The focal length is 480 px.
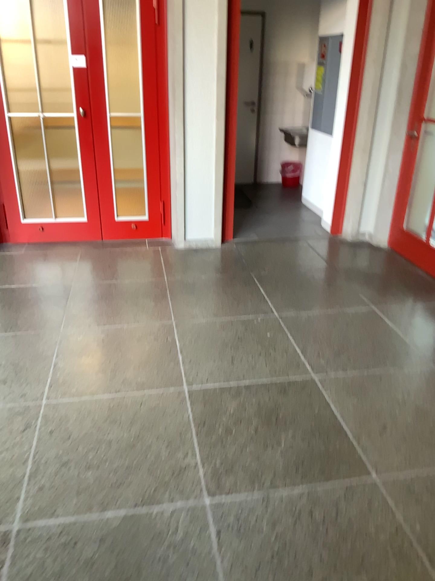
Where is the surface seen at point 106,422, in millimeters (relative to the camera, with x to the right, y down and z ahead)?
(-505, 601, 2184)

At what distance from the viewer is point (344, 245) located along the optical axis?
4418 millimetres

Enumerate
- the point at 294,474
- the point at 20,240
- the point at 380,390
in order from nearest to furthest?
the point at 294,474 < the point at 380,390 < the point at 20,240

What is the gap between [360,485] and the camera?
1886 mm

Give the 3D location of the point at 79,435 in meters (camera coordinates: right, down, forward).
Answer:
(-0.60, 0.64, 2.10)

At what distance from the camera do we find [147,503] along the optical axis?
70.2 inches

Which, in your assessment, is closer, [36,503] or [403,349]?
[36,503]

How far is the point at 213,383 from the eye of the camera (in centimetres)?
246

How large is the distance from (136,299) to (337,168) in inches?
91.7

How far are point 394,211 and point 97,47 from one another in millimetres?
2745

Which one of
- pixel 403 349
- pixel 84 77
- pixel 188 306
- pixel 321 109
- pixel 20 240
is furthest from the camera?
pixel 321 109

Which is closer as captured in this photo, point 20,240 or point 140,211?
point 20,240

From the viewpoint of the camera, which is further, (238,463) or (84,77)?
(84,77)

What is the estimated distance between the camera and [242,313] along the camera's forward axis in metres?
3.17

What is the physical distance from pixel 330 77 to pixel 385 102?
739 millimetres

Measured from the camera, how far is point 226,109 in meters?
3.98

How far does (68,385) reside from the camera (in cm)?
242

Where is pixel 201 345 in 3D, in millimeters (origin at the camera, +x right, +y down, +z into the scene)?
(-97, 324, 2799)

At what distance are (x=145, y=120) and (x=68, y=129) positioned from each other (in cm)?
63

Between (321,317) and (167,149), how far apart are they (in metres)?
2.03

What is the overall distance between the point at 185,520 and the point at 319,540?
1.54 feet

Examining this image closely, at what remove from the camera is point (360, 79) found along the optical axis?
4047 mm

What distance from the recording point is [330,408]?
7.58 feet
